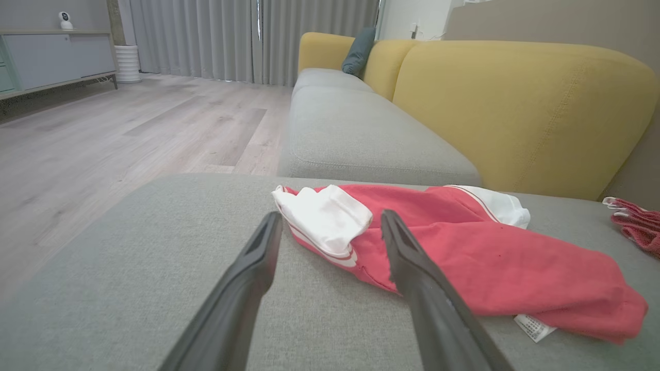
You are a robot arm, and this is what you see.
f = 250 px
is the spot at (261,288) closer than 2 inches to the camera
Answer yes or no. No
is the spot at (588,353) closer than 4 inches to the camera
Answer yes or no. No
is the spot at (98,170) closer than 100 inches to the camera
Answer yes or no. Yes
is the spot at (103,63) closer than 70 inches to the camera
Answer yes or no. No
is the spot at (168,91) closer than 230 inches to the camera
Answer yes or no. Yes
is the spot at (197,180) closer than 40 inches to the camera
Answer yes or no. Yes
